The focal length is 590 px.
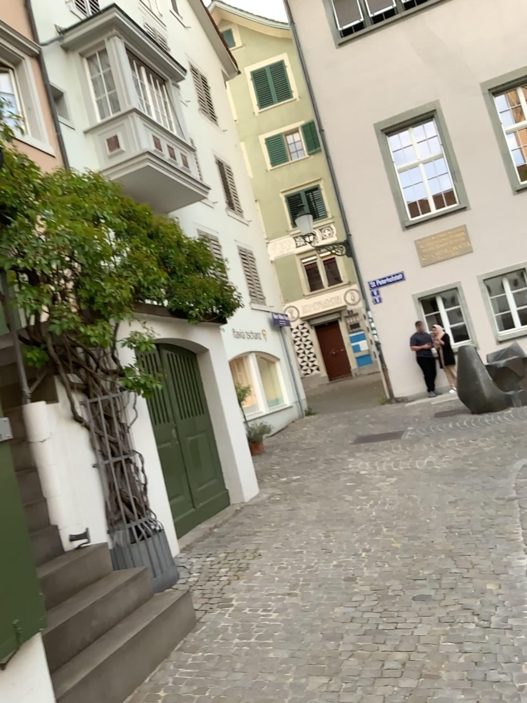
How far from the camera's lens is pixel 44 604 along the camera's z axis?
3006 millimetres

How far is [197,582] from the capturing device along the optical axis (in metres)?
4.31

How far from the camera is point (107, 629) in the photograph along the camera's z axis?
10.4 ft

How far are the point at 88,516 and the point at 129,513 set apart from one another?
34 cm

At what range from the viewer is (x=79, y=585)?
3.35 m

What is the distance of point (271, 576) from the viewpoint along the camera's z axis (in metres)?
4.21

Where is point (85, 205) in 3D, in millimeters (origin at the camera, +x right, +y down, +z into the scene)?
(-1350, -1080, 4438)

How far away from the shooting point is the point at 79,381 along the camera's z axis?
4.33m

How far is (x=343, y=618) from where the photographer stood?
3.39 metres

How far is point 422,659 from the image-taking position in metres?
2.82

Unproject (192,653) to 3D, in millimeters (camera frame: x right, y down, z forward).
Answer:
(-401, 1683, 3264)

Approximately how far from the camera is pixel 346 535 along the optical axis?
16.0 feet

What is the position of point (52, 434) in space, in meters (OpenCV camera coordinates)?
(-1.45, 0.58, 4.02)

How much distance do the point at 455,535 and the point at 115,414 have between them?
2.76 metres

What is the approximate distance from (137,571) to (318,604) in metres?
1.15
